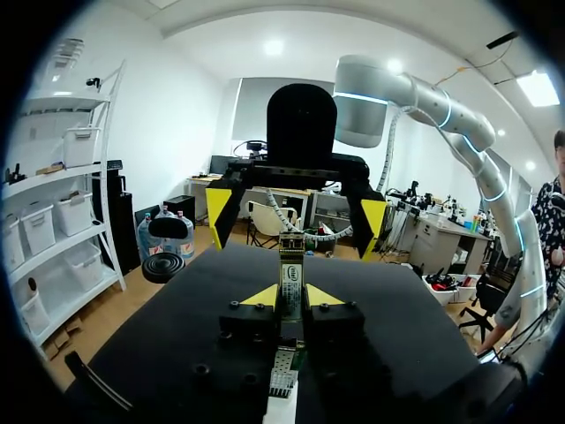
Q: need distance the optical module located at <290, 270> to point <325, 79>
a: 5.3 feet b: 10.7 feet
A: b
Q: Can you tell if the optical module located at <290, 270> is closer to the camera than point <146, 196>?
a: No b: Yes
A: b
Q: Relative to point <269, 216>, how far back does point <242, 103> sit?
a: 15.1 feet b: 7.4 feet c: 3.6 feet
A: c
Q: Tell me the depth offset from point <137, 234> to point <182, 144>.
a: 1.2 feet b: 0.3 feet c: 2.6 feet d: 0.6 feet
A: c
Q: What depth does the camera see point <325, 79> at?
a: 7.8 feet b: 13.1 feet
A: a
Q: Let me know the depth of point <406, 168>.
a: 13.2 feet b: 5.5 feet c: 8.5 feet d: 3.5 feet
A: c
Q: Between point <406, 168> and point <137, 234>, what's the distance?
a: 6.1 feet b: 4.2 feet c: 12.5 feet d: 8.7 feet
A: c
